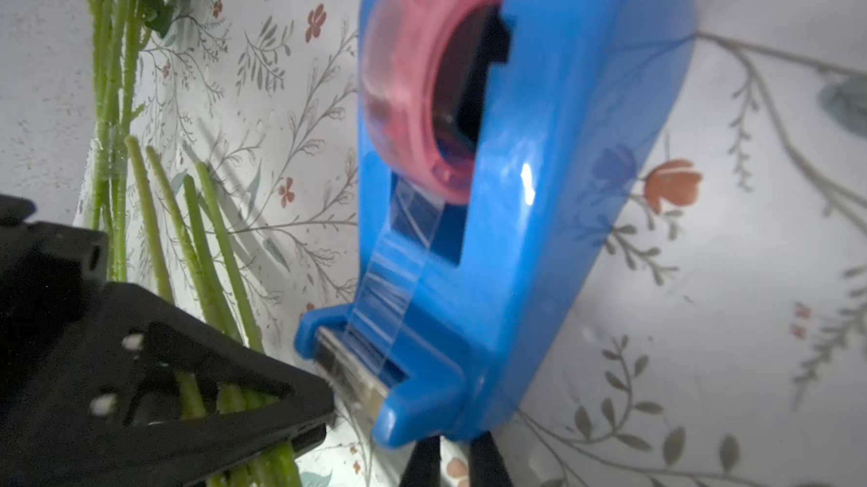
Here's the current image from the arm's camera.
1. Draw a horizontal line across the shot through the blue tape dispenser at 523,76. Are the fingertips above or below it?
Below
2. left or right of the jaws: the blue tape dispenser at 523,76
Right
